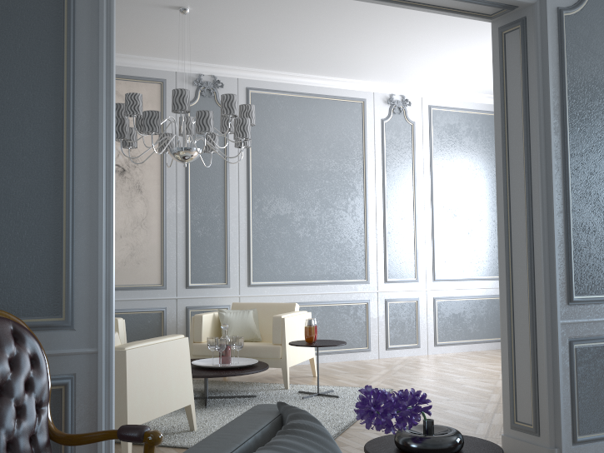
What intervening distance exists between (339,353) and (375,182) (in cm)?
172

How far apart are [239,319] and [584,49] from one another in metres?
3.45

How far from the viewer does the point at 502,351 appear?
3747 mm

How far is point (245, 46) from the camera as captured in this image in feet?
19.9

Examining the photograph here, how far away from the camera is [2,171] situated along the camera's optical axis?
2437 mm

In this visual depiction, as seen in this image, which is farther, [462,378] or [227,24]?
[462,378]

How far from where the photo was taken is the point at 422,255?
7609 mm

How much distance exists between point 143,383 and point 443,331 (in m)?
4.57

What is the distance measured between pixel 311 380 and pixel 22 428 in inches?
157

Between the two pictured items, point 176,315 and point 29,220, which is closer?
point 29,220

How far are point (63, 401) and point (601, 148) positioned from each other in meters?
2.76

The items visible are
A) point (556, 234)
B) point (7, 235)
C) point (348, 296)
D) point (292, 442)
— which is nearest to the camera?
point (292, 442)

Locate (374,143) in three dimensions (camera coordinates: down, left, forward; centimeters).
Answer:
(-83, -73, 742)

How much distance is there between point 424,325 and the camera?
24.8 feet

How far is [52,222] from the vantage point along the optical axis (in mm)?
2500

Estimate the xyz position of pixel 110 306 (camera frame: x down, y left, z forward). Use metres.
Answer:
(0.28, 0.67, 2.58)

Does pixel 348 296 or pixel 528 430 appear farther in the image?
pixel 348 296

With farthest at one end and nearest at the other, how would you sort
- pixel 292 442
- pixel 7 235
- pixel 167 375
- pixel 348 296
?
pixel 348 296 > pixel 167 375 > pixel 7 235 > pixel 292 442

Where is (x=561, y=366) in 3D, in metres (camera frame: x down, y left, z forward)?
(0.66, -1.22, 3.50)

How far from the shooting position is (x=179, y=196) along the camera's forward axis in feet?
21.3

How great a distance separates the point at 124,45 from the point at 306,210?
2.25 metres

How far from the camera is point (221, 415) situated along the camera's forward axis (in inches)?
182

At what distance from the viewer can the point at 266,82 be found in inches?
272
